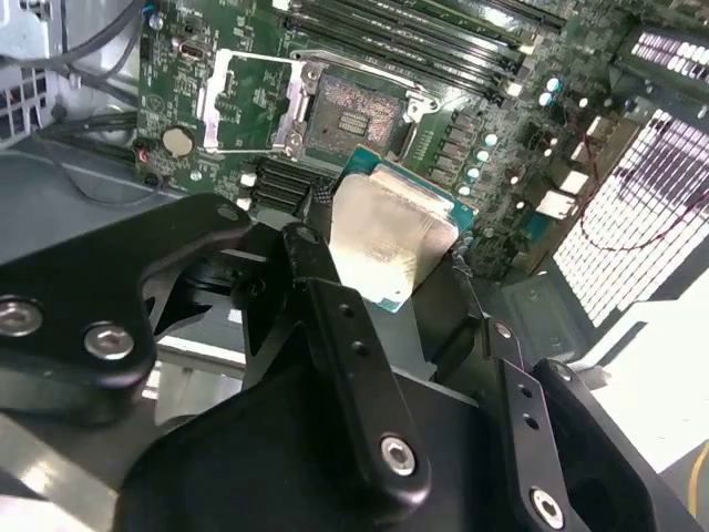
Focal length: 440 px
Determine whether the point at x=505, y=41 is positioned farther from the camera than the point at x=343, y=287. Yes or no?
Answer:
yes
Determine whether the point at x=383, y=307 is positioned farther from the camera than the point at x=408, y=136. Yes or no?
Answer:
no
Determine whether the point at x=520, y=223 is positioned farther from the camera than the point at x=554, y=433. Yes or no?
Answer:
yes
